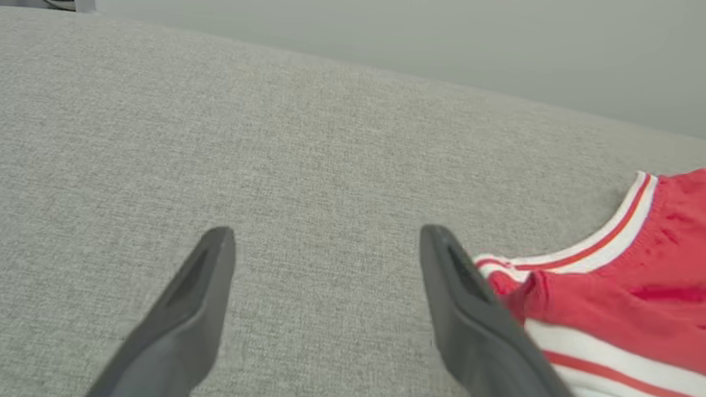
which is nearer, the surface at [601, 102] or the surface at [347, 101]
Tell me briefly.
The surface at [347, 101].
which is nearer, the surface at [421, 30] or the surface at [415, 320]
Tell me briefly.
The surface at [415, 320].
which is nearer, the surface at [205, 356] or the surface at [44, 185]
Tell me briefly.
The surface at [205, 356].
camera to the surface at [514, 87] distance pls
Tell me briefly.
It's about 64.2 cm away.
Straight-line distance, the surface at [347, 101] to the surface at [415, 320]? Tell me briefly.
My estimate is 17.2 cm.
